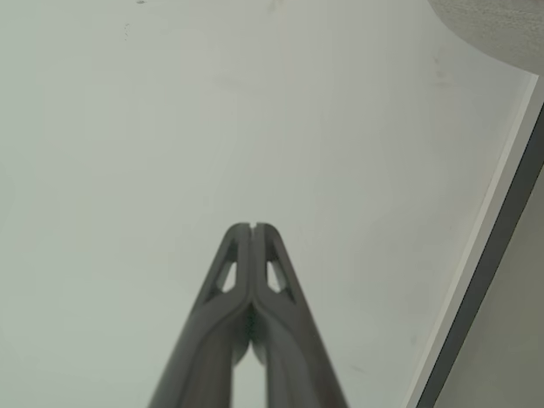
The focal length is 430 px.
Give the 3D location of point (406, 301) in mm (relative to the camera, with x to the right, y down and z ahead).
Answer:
(227, 167, 727)

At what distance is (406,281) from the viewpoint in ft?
2.328

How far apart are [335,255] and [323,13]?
0.355 meters

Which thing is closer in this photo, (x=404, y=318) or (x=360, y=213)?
(x=360, y=213)

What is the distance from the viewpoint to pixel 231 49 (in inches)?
20.94

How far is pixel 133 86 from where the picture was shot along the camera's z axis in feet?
1.774

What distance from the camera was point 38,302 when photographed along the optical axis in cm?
67.2

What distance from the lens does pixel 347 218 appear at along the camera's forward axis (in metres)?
0.650

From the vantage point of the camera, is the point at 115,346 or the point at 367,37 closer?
the point at 367,37

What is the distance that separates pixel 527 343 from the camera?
2.165ft

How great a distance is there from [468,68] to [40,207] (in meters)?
0.628

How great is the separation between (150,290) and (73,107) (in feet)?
1.002

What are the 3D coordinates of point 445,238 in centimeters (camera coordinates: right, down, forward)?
(27.3, 5.5, 68.1)

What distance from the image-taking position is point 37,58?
0.516 metres

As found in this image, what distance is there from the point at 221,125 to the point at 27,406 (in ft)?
2.186

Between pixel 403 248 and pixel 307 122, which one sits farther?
pixel 403 248

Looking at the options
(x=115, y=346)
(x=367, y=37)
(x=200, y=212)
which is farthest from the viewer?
(x=115, y=346)

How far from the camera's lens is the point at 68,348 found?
717mm

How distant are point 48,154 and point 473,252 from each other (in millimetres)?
664

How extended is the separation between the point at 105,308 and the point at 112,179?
0.234 m

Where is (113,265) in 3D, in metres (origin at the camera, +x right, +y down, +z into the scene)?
(-0.251, 0.097, 0.652)

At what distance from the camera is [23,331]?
27.36 inches

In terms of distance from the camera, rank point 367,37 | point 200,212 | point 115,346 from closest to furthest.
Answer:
point 367,37
point 200,212
point 115,346
